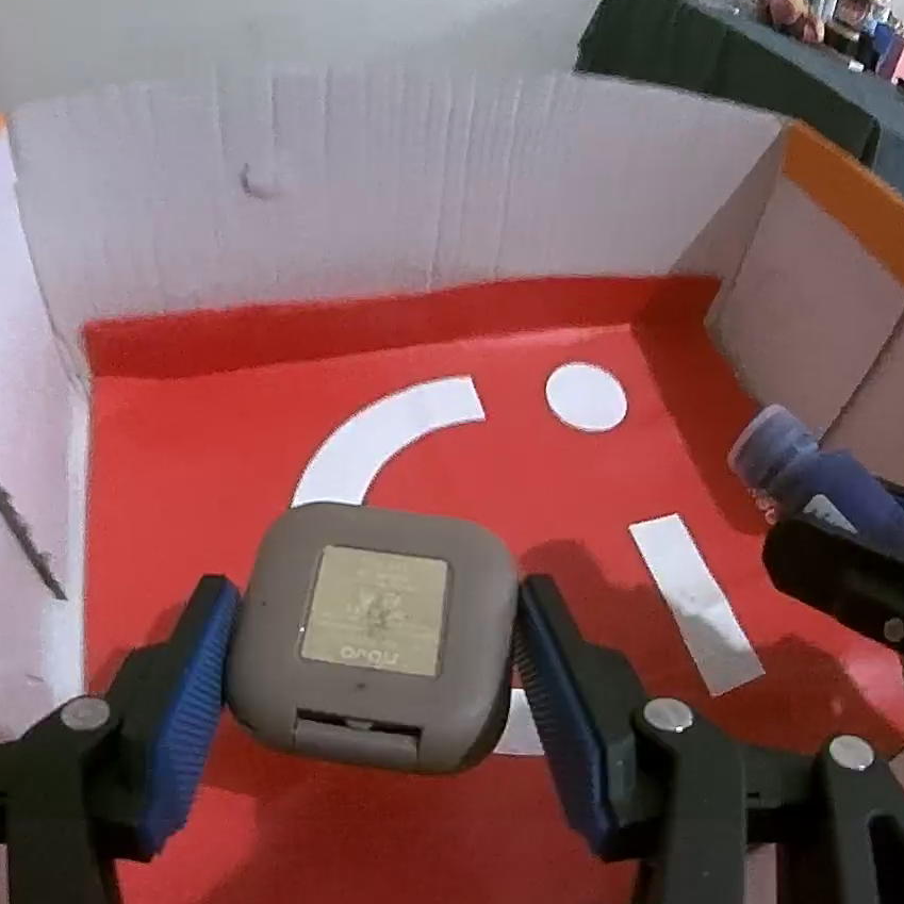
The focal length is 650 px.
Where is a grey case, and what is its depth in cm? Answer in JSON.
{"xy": [376, 717], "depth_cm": 9.1}
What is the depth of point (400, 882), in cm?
12.7
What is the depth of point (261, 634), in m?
0.099
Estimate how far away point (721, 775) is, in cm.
6.2
